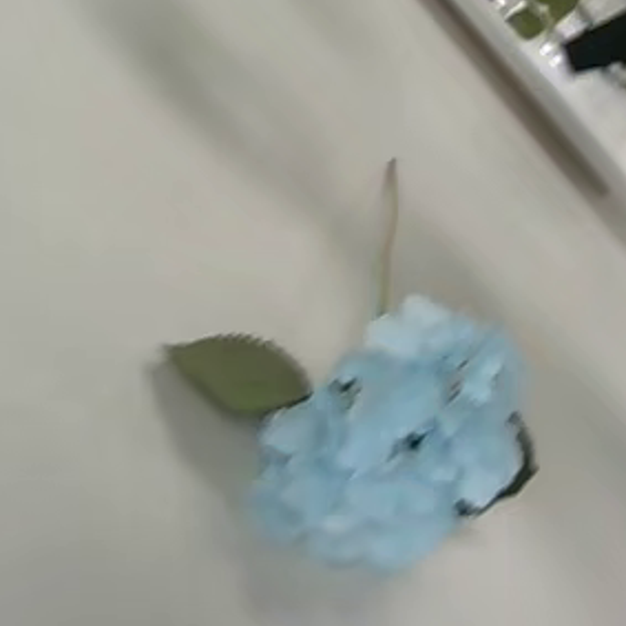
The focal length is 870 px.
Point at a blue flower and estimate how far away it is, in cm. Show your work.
Location: (425, 412)
Edges: (293, 542), (508, 342)
Apparent size = √((508 - 293)² + (542 - 342)²) = 294 px
Physical size ≈ 15.2 cm
Distance from the camera = focal length × physical size / apparent size = 870 × 15.2 / 294 = 45.0 cm
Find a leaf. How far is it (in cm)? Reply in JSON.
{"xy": [248, 377], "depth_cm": 47.3}
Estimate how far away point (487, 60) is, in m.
0.830
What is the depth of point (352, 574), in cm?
46.3
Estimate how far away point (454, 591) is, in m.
0.498
